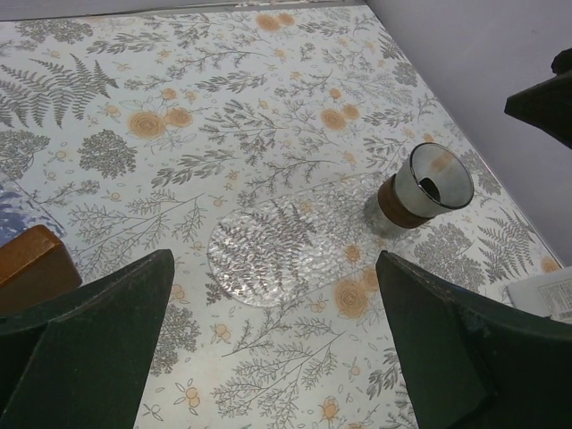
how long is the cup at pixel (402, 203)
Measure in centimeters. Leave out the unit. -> 12.9
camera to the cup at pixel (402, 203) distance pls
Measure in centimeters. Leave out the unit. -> 38.8
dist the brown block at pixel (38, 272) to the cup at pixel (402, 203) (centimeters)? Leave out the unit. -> 33.7
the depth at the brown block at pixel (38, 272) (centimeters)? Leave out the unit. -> 19.6
